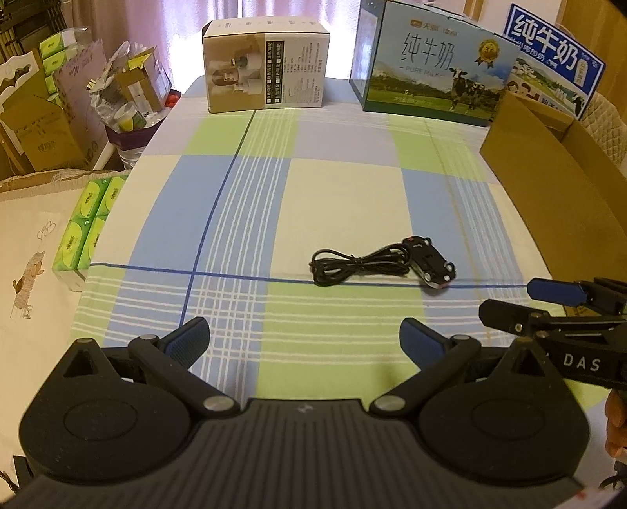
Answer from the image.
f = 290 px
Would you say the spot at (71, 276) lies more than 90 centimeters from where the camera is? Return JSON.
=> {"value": false}
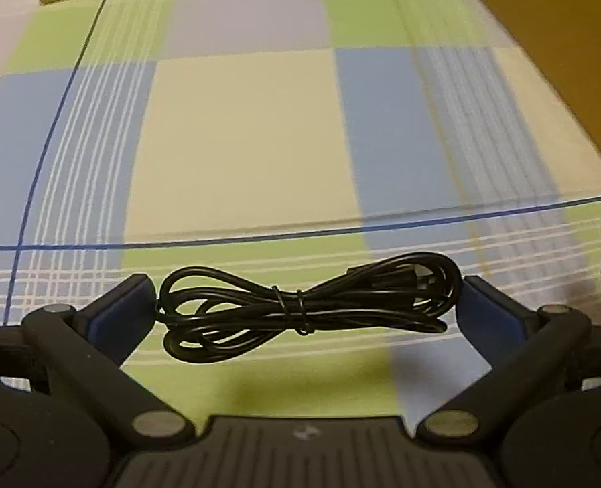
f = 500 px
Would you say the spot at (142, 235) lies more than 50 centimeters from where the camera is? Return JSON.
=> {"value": false}
